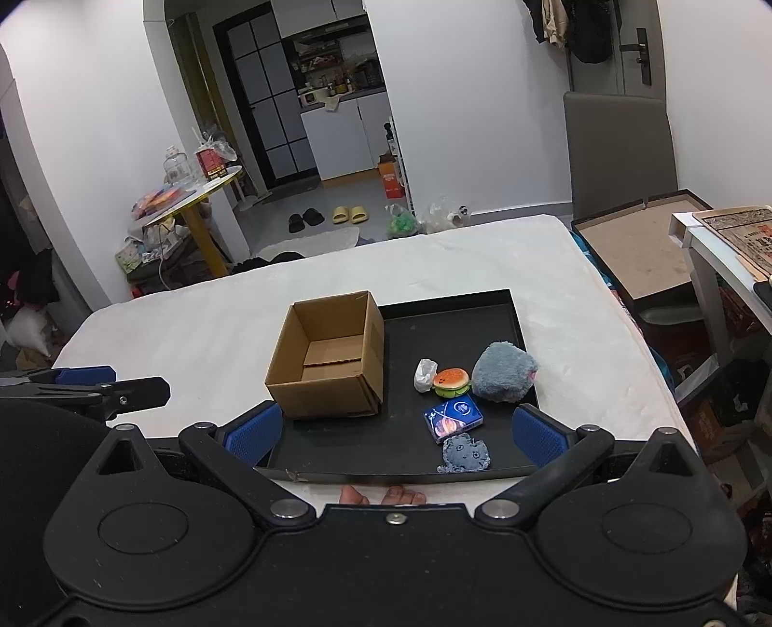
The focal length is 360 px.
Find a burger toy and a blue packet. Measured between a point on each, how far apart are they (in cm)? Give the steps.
Burger toy: at (452, 380), depth ≈ 49.8 cm
Blue packet: at (454, 417), depth ≈ 46.5 cm
Difference across the image ≈ 4.6 cm
Depth difference = 49.8 − 46.5 = 3.3 cm
Distance = √(difference across the image² + depth difference²) = √(4.6² + 3.3²) = 5.7 cm
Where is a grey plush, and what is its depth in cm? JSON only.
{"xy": [504, 379], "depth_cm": 44.5}
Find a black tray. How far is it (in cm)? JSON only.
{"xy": [454, 314], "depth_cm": 67.5}
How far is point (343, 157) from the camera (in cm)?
276.7
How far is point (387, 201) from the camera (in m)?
2.371
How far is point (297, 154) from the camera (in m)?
3.180
